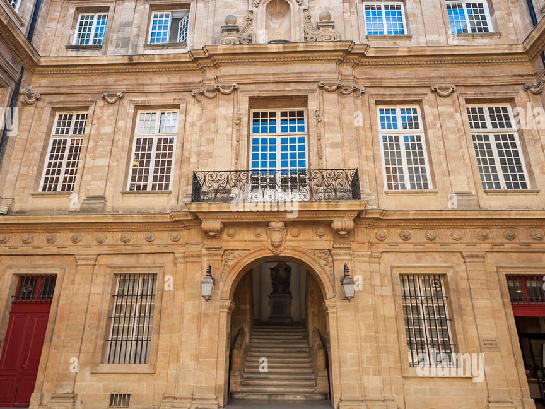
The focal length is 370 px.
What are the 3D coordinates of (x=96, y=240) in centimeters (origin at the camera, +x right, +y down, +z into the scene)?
(-476, 100, 985)

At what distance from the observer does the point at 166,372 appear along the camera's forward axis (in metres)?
8.64

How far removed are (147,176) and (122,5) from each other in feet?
21.8

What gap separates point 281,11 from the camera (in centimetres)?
1291

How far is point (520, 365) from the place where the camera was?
8.45 metres

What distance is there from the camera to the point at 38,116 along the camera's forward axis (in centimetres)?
1150

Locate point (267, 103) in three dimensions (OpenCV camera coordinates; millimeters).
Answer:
(-175, -3032, 11540)

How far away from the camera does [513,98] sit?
11318 millimetres

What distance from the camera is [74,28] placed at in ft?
43.1

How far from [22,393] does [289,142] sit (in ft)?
31.5

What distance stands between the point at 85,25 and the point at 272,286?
40.4 feet

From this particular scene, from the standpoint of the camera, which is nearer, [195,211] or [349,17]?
[195,211]

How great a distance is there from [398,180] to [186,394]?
7.88 metres

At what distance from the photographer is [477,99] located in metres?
11.4

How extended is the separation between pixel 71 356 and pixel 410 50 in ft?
41.1

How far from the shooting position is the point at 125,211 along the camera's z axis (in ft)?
33.4

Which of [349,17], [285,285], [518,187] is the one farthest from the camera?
[285,285]

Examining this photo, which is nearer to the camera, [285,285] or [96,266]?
[96,266]

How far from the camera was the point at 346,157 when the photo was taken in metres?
10.4

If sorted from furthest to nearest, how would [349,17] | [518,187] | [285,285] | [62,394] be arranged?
[285,285] → [349,17] → [518,187] → [62,394]

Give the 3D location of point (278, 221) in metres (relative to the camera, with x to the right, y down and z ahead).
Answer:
(0.15, 0.45, 9.42)

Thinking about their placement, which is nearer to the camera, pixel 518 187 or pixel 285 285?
pixel 518 187

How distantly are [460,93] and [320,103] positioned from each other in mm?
4206
